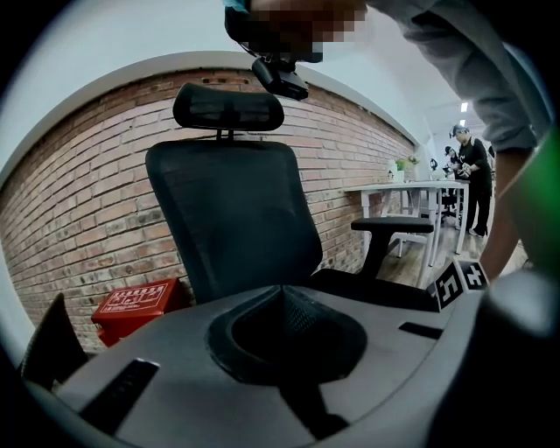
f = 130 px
How much distance separates the camera from the backrest at (233, 211)? Answer: 15.6 inches
Estimate the depth separation of the surface at (396, 262) relative to the surface at (250, 229). Answer: 26.9 inches
How far does the camera sit from the surface at (171, 200)? Answer: 12.5 inches
which of the surface at (234, 171) and the surface at (286, 106) does the camera see from farther away Answer: the surface at (286, 106)
depth from camera for the surface at (260, 267) Answer: 16.0 inches
